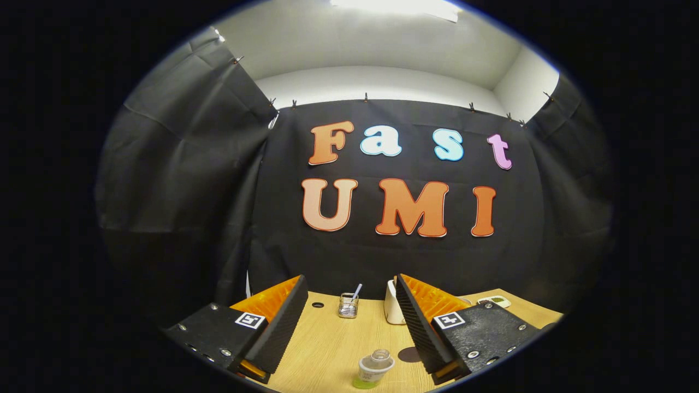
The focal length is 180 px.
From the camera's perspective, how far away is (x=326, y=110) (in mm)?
1059

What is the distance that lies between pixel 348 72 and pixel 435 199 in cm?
159.4

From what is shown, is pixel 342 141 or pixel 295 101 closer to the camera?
pixel 342 141

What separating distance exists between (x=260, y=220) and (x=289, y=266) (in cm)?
34.5

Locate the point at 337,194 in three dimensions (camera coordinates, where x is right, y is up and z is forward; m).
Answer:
(-0.086, 0.056, 0.893)

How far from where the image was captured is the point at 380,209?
33.00 inches

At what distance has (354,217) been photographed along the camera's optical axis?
0.856 m

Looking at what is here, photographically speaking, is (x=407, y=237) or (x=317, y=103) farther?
(x=317, y=103)

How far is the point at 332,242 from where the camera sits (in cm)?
85.6

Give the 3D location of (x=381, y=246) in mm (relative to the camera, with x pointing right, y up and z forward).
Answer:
(129, -229, 810)

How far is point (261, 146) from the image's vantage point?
1.021 metres

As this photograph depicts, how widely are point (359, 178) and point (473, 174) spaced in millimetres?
630

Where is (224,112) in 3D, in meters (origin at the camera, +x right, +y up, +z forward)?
(-0.712, 0.574, 0.657)

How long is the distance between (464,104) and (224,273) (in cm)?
214.7

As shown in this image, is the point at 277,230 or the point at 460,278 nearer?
the point at 460,278

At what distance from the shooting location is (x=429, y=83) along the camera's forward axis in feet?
3.838

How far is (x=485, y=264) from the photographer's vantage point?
721mm

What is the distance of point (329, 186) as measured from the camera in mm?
911

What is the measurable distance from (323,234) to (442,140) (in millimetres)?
896

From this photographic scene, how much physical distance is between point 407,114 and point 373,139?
32.4 cm

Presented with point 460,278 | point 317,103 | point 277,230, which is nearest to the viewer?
point 460,278

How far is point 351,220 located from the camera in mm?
856

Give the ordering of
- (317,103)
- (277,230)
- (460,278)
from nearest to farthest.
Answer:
(460,278) < (277,230) < (317,103)
